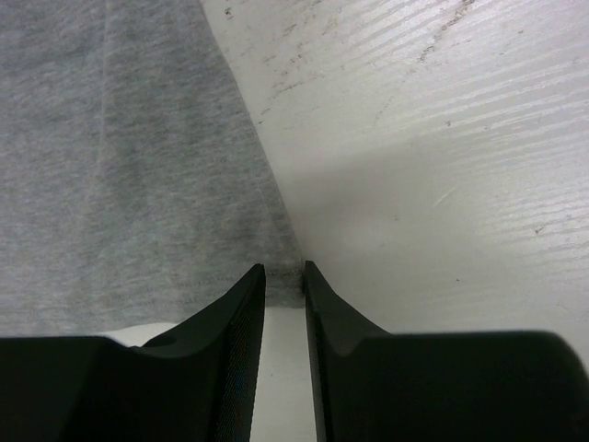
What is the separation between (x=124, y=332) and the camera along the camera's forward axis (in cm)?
19.5

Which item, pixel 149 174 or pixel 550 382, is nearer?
pixel 550 382

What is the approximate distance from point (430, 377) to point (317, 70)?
0.384 ft

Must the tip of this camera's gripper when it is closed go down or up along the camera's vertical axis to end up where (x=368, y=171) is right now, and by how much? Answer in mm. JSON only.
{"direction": "up", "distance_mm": 39}

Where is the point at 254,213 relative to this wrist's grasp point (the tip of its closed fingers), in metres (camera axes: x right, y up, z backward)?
(-0.012, 0.024, -0.002)

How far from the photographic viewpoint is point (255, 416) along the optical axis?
189 mm

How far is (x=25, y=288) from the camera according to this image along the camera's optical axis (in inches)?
8.11

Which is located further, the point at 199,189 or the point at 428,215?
the point at 199,189

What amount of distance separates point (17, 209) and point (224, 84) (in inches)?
5.39

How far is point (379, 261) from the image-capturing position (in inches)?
5.64

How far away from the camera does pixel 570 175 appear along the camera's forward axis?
0.382ft

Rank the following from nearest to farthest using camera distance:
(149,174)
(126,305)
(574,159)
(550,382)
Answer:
(550,382) < (574,159) < (149,174) < (126,305)

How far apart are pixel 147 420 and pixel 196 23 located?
0.437ft

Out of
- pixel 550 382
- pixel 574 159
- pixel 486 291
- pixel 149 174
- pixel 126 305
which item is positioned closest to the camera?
pixel 550 382

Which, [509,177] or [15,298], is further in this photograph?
[15,298]

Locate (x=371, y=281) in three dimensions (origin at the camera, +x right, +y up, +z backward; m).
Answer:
(0.031, -0.023, -0.147)

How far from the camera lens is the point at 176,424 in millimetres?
59

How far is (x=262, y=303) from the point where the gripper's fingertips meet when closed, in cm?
1.7

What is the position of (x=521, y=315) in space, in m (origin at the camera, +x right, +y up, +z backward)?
(0.085, -0.034, -0.135)

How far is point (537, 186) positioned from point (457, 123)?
34 millimetres

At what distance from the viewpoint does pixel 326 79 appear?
0.419 feet

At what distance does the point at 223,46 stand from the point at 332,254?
0.295 feet

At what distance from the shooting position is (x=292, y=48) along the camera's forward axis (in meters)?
0.127

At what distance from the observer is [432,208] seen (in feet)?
0.432

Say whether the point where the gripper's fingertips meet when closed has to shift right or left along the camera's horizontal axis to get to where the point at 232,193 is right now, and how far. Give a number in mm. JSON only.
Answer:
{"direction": "left", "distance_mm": 22}

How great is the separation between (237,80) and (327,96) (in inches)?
1.37

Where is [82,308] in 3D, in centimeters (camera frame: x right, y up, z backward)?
(-11.8, -4.7, -19.8)
